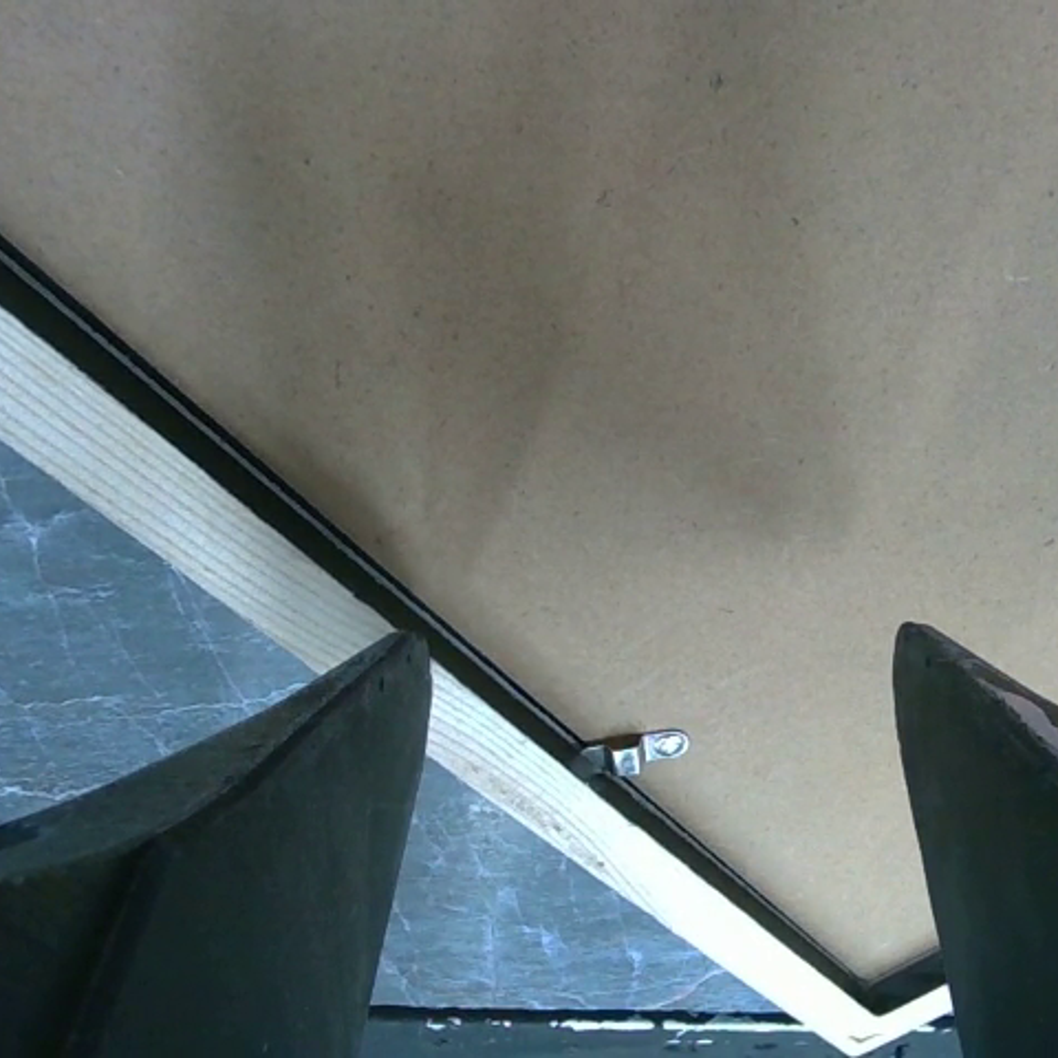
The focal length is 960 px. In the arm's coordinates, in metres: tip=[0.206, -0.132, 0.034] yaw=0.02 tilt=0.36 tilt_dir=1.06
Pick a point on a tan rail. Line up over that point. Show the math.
Tan rail: at (54, 430)
Going straight down, the gripper lands at: (638, 581)
Offset right in the image ~ -0.077 m
Offset up in the image ~ 0.042 m
Image right, in the arm's axes = (cos(yaw), sin(yaw)) = (cos(0.02), sin(0.02)) = (1.000, 0.020)
Image up, in the arm's axes = (-sin(yaw), cos(yaw)) = (-0.020, 1.000)
Move = offset right * image right + offset up * image up = -0.077 * (1.000, 0.020) + 0.042 * (-0.020, 1.000) = (-0.078, 0.040) m
New position = tip + move = (0.206, -0.132) + (-0.078, 0.040) = (0.128, -0.092) m
Length of the move = sqrt((-0.078)**2 + 0.040**2) = 0.088 m
Already lined up (within 0.02 m)? 0.088 >= 0.02, so no
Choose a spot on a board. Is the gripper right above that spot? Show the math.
Board: at (825, 289)
Going straight down, the gripper lands at: (638, 581)
Offset right in the image ~ 0.028 m
Offset up in the image ~ 0.050 m
Image right, in the arm's axes = (cos(yaw), sin(yaw)) = (cos(0.02), sin(0.02)) = (1.000, 0.020)
Image up, in the arm's axes = (-sin(yaw), cos(yaw)) = (-0.020, 1.000)
Move = offset right * image right + offset up * image up = 0.028 * (1.000, 0.020) + 0.050 * (-0.020, 1.000) = (0.027, 0.051) m
New position = tip + move = (0.206, -0.132) + (0.027, 0.051) = (0.233, -0.081) m
Length of the move = sqrt(0.027**2 + 0.051**2) = 0.058 m
Lined up (within 0.02 m)? 0.058 >= 0.02, so no
